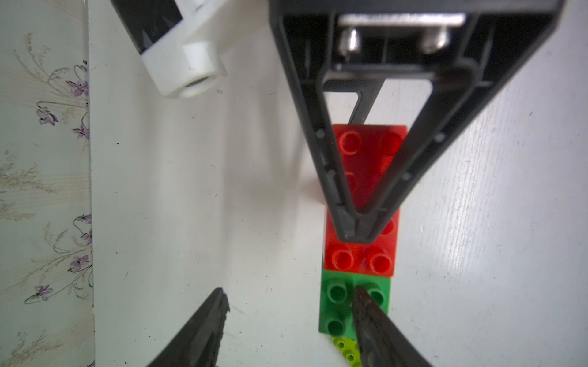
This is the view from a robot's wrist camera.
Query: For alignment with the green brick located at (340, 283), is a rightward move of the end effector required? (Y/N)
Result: Y
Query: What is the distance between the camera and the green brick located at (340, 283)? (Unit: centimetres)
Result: Approximately 9.4 centimeters.
